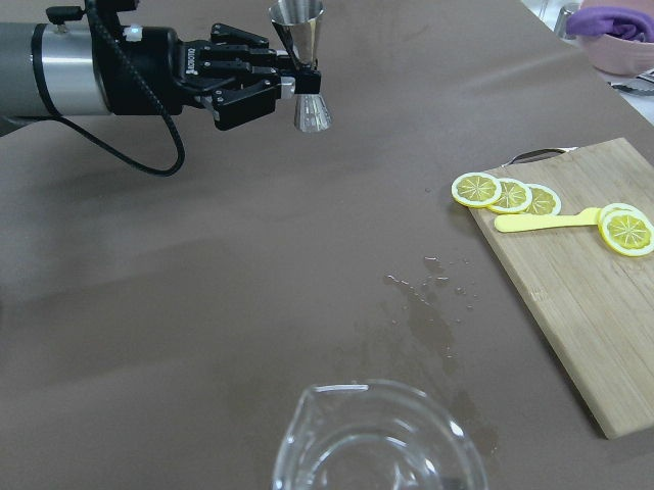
30 centimeters — is the point at (310, 271) closer than that to the camera?
Answer:
No
Which one is farther, camera-wise: the point at (612, 89) or the point at (524, 469)?
Answer:
The point at (612, 89)
Where along the depth axis is the point at (390, 267), counting from the camera in cm?
Answer:
~54.4 centimeters
For this image, is the point at (301, 405) less than 70 centimeters away from the camera?
Answer:
Yes
